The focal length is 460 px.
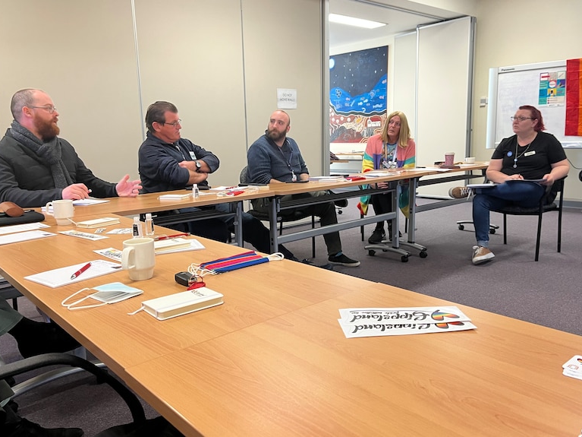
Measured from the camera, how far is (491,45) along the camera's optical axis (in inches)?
272

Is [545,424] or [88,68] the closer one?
[545,424]

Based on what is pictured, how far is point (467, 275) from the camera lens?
3.47 metres

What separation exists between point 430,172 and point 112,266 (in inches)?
126

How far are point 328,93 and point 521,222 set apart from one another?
2728mm

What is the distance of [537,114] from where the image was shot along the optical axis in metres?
3.86

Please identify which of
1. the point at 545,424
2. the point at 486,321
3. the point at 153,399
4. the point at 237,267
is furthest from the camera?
the point at 237,267

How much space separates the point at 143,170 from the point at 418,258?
2.36 m

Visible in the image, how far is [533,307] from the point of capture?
278 cm

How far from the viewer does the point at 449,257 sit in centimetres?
401

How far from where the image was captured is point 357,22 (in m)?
7.31

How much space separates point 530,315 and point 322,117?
3538 millimetres

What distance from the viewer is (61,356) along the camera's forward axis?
3.04 ft

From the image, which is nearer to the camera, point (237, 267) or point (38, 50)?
point (237, 267)

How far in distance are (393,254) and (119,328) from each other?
11.1ft

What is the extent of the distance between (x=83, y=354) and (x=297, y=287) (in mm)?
1441

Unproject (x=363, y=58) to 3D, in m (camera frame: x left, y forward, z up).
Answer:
(-1.37, 8.72, 3.01)

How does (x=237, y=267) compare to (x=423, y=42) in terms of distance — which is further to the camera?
(x=423, y=42)

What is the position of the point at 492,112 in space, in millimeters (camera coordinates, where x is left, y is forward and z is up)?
(-2887, 6628, 1515)

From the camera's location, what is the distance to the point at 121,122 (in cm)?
403

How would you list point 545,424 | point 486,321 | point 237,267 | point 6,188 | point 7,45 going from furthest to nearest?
1. point 7,45
2. point 6,188
3. point 237,267
4. point 486,321
5. point 545,424

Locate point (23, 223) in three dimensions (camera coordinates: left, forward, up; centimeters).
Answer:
(122, 212, -2)

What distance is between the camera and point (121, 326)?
0.96 meters
